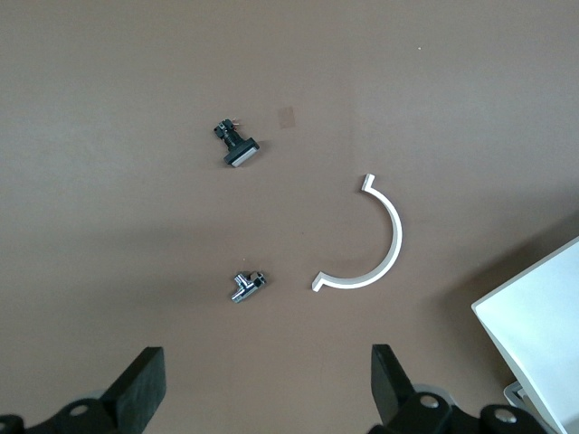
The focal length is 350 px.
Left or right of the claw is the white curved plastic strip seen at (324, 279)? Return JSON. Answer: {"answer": "right"}
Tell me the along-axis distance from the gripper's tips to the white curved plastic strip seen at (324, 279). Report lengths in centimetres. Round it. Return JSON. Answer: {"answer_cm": 36}
